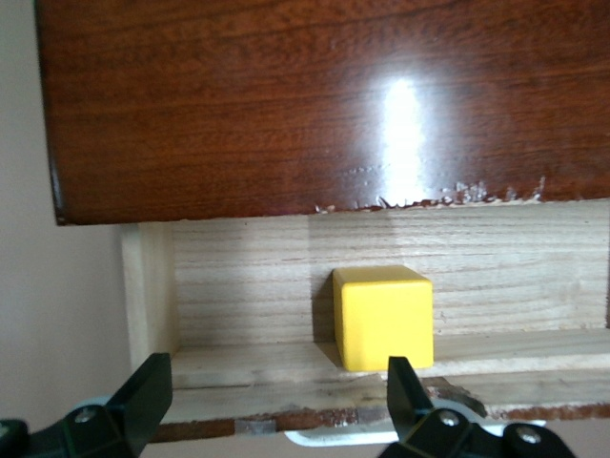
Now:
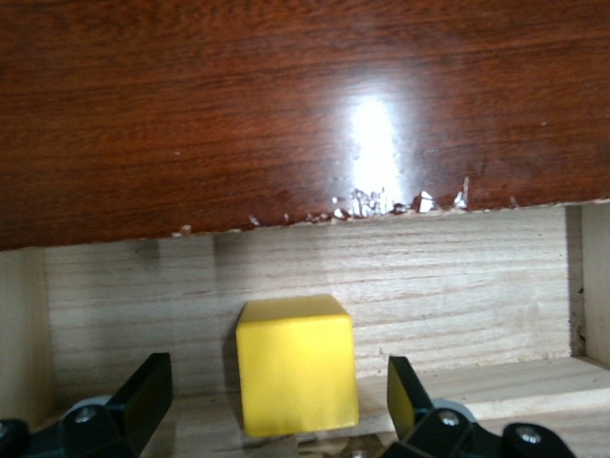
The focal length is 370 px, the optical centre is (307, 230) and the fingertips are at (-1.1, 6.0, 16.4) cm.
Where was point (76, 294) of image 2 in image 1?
[197, 256]
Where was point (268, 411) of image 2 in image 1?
[364, 352]
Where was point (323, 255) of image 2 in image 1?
[398, 232]
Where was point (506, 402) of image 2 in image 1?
[551, 358]
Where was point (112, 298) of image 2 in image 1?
[225, 261]
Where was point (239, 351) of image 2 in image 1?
[344, 305]
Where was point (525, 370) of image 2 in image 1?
[565, 336]
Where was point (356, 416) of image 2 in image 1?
[432, 361]
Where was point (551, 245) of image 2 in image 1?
[595, 231]
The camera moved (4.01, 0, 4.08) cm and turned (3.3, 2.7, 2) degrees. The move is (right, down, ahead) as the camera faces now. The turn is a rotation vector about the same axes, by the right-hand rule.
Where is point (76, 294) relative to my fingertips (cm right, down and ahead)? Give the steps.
Same point in image 1: (197, 256)
Lens distortion: small
Without the rotation = (197, 256) rotated by (-3.3, -2.7, -2) degrees = (178, 282)
Shift in x = 178 − 76 = 102 px
Pixels from centre = 178 − 307 = -129 px
Depth = (focal length × move right − pixels from centre × move ahead) / shift = (370 × 4.01 − (-129) × 4.08) / 102 = (1483.7 − (-526.32)) / 102 = 2010.02 / 102 = 19.7 cm
Right of the camera = (x − centre x) × depth / focal length = (76 − 307) × 19.7 / 370 = -12.3 cm
Down from the camera = (y − centre y) × depth / focal length = (294 − 230) × 19.7 / 370 = 3.4 cm
Offset = (right, down, depth) − fingertips = (-12.3, 3.4, 19.7) − (-1.1, 6.0, 16.4) = (-11.2, -2.6, 3.3) cm
If I closed now, would that point be between the fingertips? no
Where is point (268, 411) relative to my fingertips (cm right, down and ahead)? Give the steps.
Same point in image 1: (364, 352)
Lens distortion: small
Without the rotation = (364, 352) rotated by (-3.3, -2.7, -2) degrees = (352, 373)
Shift in x = 352 − 268 = 84 px
Pixels from centre = 352 − 307 = 45 px
Depth = (focal length × move right − pixels from centre × move ahead) / shift = (370 × 4.01 − 45 × 4.08) / 84 = (1483.7 − 183.6) / 84 = 1300.1 / 84 = 15.5 cm
Right of the camera = (x − centre x) × depth / focal length = (268 − 307) × 15.5 / 370 = -1.6 cm
Down from the camera = (y − centre y) × depth / focal length = (411 − 230) × 15.5 / 370 = 7.6 cm
Offset = (right, down, depth) − fingertips = (-1.6, 7.6, 15.5) − (-1.1, 6.0, 16.4) = (-0.5, 1.6, -0.9) cm
If I closed now, would that point be between the fingertips? maybe
